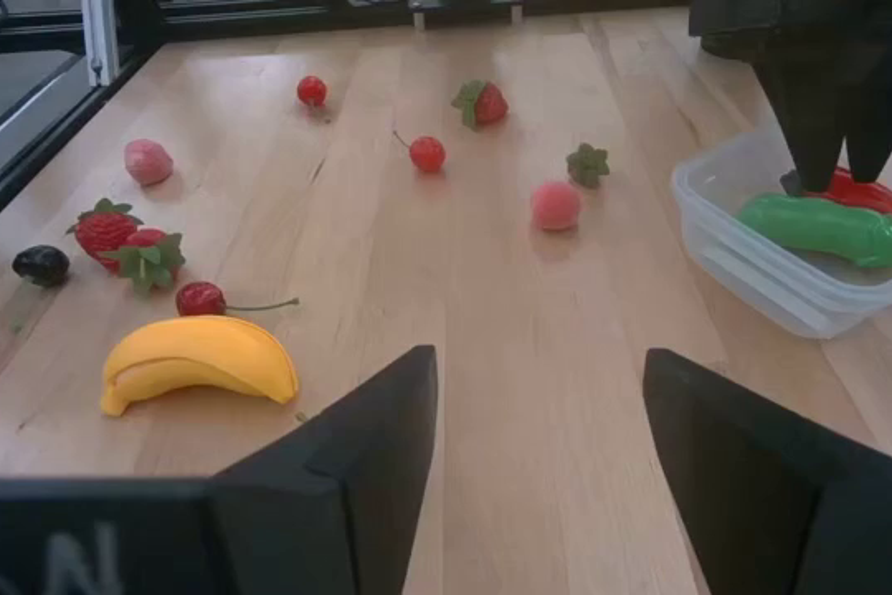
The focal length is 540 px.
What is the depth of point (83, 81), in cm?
54.1
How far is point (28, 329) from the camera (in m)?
0.302
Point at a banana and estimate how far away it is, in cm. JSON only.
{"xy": [190, 349], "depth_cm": 24.6}
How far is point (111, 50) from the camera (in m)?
0.552
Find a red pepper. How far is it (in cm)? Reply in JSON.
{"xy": [871, 197], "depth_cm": 30.4}
